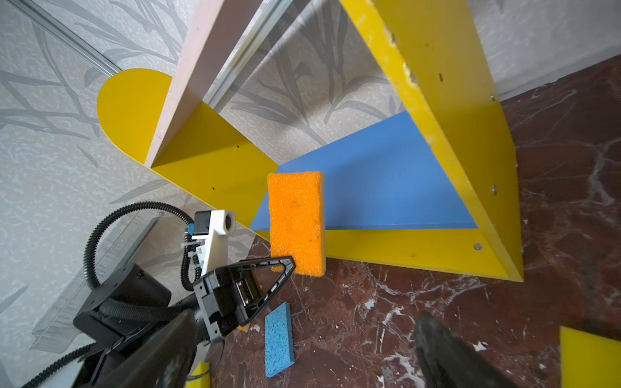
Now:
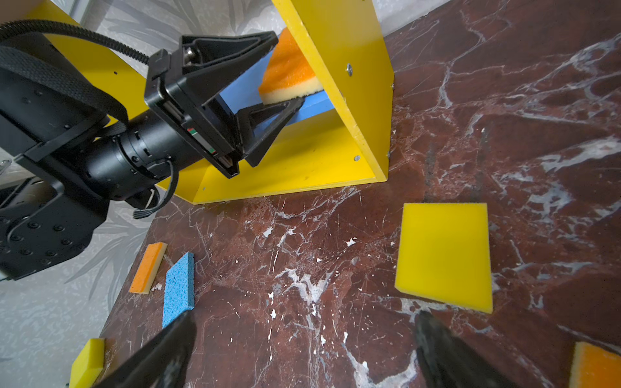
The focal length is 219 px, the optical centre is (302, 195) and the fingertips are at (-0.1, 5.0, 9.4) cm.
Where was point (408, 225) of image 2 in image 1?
[571, 360]
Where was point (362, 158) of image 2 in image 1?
[487, 250]
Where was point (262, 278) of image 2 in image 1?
[368, 355]
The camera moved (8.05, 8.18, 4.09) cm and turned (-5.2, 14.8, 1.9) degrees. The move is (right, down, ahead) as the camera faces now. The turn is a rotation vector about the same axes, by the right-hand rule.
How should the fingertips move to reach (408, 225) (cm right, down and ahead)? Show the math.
Same point in image 1: (571, 360)
Lens distortion: small, but non-square pixels can throw off triangulation
Depth: about 22.8 cm
Right of the camera: about 11.0 cm
Down from the camera: about 2.9 cm
From the fingertips = (right, down, depth) - fingertips = (11.0, 2.9, 22.8) - (-0.1, 5.0, 9.4) = (11.1, -2.1, 13.4) cm
Between the fingers? no
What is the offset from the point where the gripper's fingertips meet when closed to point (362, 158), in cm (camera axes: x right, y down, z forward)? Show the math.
Same point in image 1: (487, 250)
Lens distortion: small, but non-square pixels can throw off triangulation
Depth: about 31.7 cm
Right of the camera: about 8.7 cm
Down from the camera: about -5.0 cm
From the fingertips = (right, down, depth) - fingertips = (8.7, -5.0, 31.7) - (-0.1, 5.0, 9.4) = (8.8, -10.0, 22.3) cm
Between the fingers? no
